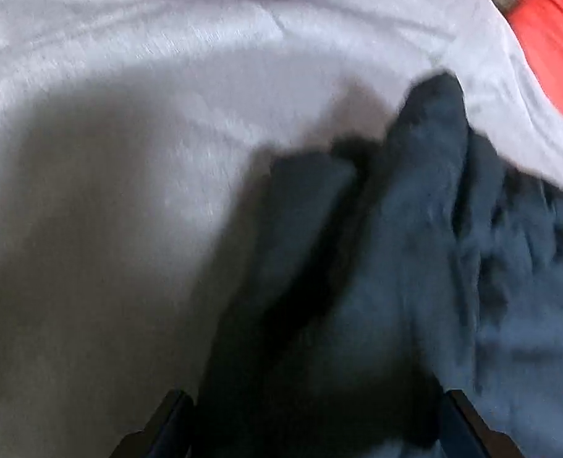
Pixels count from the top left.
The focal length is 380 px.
Is the grey sheet at (35, 179) further away from the camera than the navy jacket at (437, 304)? Answer: Yes
the depth at the point at (141, 244), in inches? Answer: 5.9 inches
the depth at the point at (428, 222), in inches? Answer: 5.1 inches
i need the depth for the point at (377, 34)
(in inches) Answer: 11.9 inches
is the point at (533, 70) closer than 30 inches to the camera Answer: Yes
I'd like to know which is nearer the camera: the point at (246, 439) or the point at (298, 104). Answer: The point at (246, 439)
Calculate the distance from the grey sheet at (35, 179) to the navy jacket at (437, 304). (in inches) Answer: 6.6 inches
